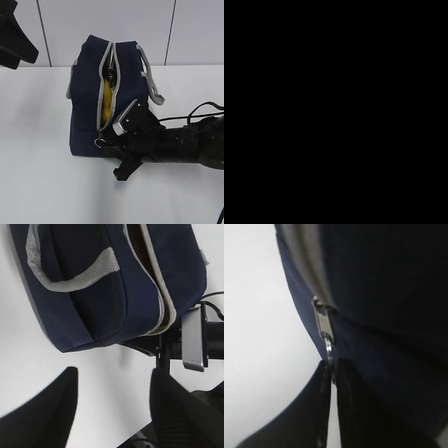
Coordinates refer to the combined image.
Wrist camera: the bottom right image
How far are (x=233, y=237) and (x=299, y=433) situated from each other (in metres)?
0.309

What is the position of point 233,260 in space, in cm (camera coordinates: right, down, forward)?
(-12.2, -9.0, 27.2)

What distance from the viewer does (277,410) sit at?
17.1 cm

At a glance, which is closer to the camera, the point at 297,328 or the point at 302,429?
the point at 302,429

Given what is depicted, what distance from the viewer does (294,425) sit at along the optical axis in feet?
0.217

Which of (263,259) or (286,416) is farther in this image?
(263,259)

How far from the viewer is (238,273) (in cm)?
25.9

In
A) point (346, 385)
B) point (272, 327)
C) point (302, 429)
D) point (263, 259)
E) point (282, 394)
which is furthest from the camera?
point (263, 259)

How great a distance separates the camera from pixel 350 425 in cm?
6.7

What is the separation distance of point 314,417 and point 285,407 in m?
0.109

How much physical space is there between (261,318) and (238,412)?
88mm

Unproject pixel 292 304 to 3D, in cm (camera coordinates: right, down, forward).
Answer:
(-4.3, -3.1, 22.7)

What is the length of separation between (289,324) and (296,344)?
2.4cm

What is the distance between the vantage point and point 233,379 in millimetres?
187

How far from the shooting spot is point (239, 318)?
0.728 feet

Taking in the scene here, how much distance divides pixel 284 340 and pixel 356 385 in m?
0.126

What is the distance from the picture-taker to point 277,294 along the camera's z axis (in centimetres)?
23.6

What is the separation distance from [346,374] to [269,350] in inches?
4.65

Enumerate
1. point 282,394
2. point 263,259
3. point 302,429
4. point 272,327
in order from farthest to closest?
point 263,259 → point 272,327 → point 282,394 → point 302,429

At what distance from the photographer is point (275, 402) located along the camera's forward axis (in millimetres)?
173

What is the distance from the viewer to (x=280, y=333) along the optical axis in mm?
209

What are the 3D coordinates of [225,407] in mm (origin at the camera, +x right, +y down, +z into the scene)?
(-83, 53, 175)
